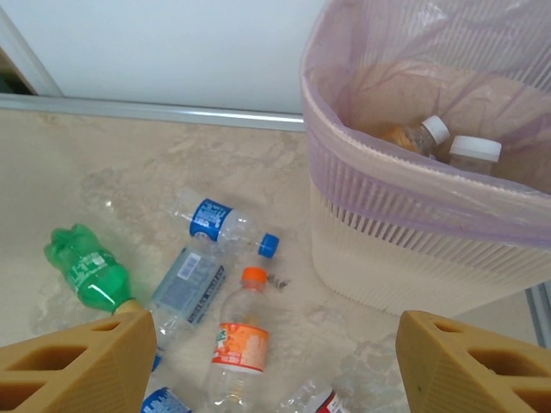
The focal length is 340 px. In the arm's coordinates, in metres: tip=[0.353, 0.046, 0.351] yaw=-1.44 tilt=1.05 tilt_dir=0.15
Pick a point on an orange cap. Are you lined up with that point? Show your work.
Orange cap: at (256, 274)
Going straight down, the gripper lands at: (283, 398)
Error right in the picture ≈ -0.031 m
Error up in the picture ≈ 0.131 m
Picture right, in the arm's axes = (cos(yaw), sin(yaw)) = (cos(-1.44), sin(-1.44)) = (0.130, -0.991)
Picture up, in the arm's axes = (-sin(yaw), cos(yaw)) = (0.991, 0.130)
Move = error right × picture right + error up × picture up = -0.031 × (0.130, -0.991) + 0.131 × (0.991, 0.130) = (0.126, 0.048) m
New position = tip + move = (0.353, 0.046) + (0.126, 0.048) = (0.479, 0.094) m
Length of the move = √(0.126² + 0.048²) = 0.135 m
Lined up (within 0.02 m)? 0.135 ≥ 0.02, so no
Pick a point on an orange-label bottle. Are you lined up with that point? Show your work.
Orange-label bottle: at (242, 343)
Going straight down, the gripper lands at: (283, 398)
Error right in the picture ≈ -0.042 m
Error up in the picture ≈ 0.049 m
Picture right, in the arm's axes = (cos(yaw), sin(yaw)) = (cos(-1.44), sin(-1.44)) = (0.130, -0.991)
Picture up, in the arm's axes = (-sin(yaw), cos(yaw)) = (0.991, 0.130)
Move = error right × picture right + error up × picture up = -0.042 × (0.130, -0.991) + 0.049 × (0.991, 0.130) = (0.043, 0.048) m
New position = tip + move = (0.353, 0.046) + (0.043, 0.048) = (0.396, 0.094) m
Length of the move = √(0.043² + 0.048²) = 0.064 m
Lined up (within 0.02 m)? 0.064 ≥ 0.02, so no
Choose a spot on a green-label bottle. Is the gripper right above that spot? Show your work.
Green-label bottle: at (100, 283)
Going straight down, the gripper lands at: (283, 398)
Error right in the picture ≈ -0.216 m
Error up in the picture ≈ 0.116 m
Picture right, in the arm's axes = (cos(yaw), sin(yaw)) = (cos(-1.44), sin(-1.44)) = (0.130, -0.991)
Picture up, in the arm's axes = (-sin(yaw), cos(yaw)) = (0.991, 0.130)
Move = error right × picture right + error up × picture up = -0.216 × (0.130, -0.991) + 0.116 × (0.991, 0.130) = (0.087, 0.229) m
New position = tip + move = (0.353, 0.046) + (0.087, 0.229) = (0.440, 0.275) m
Length of the move = √(0.087² + 0.229²) = 0.245 m
Lined up (within 0.02 m)? 0.245 ≥ 0.02, so no
